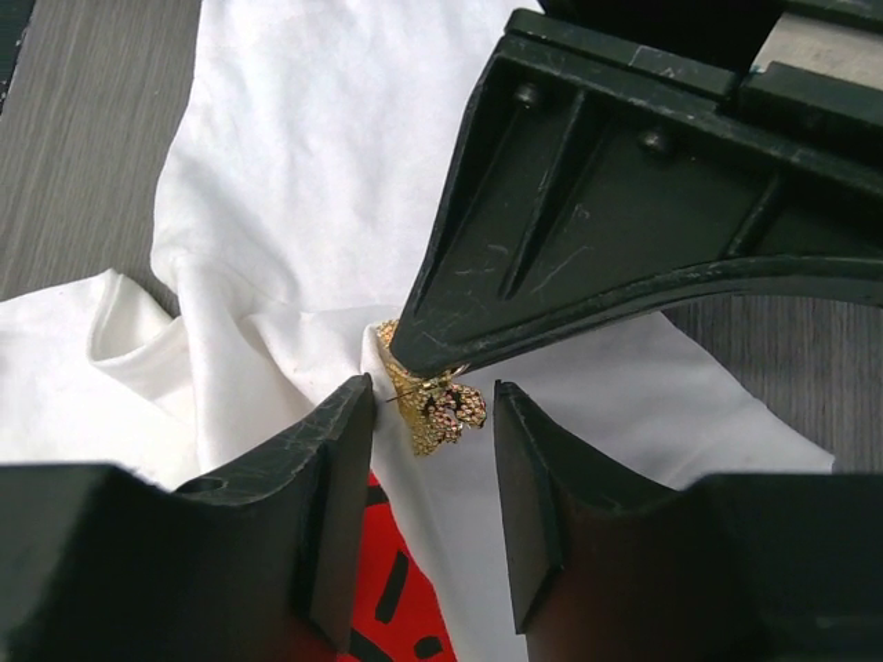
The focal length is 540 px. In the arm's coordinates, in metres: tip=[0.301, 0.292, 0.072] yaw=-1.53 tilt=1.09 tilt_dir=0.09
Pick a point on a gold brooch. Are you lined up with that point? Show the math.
Gold brooch: at (436, 406)
Spot straight below the gripper: (433, 395)
Gap right in the picture: about 0.001 m
Gap up in the picture: about -0.003 m
Picture right, in the arm's axes = (cos(yaw), sin(yaw)) = (cos(-1.53), sin(-1.53)) = (0.041, -0.999)
Picture up, in the arm's axes = (-sin(yaw), cos(yaw)) = (0.999, 0.041)
Move = gap right * picture right + gap up * picture up = 0.001 * (0.041, -0.999) + (-0.003) * (0.999, 0.041) = (-0.003, -0.001) m
Target = tip + move = (0.301, 0.292) + (-0.003, -0.001) = (0.298, 0.291) m
Distance to move = sqrt((-0.003)^2 + (-0.001)^2) = 0.003 m
Lined up (within 0.02 m)? 0.003 < 0.02, so yes
